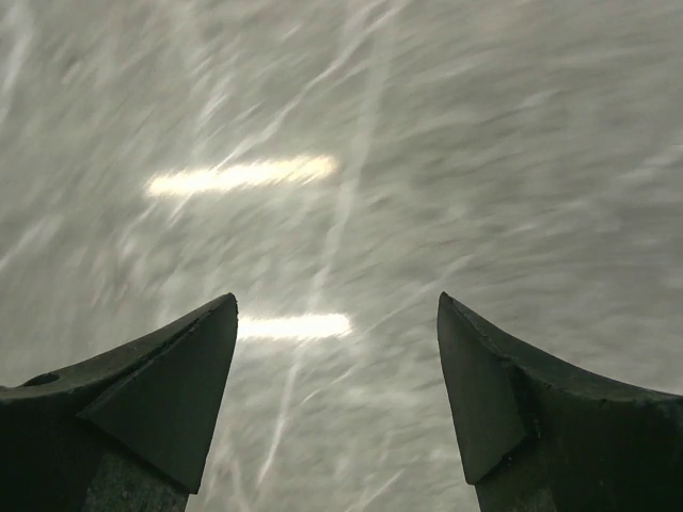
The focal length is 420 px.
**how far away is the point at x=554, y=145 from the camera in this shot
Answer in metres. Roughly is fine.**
Its depth is about 0.25 metres.

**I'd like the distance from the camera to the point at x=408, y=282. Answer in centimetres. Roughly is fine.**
The depth is 27 centimetres.

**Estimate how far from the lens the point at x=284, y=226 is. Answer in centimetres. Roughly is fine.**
28 centimetres from the camera.

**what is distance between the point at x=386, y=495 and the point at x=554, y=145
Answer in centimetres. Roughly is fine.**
My estimate is 26 centimetres.

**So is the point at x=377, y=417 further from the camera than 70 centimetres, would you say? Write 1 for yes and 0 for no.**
0

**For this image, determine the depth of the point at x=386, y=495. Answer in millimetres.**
The point at x=386, y=495 sits about 295 millimetres away.

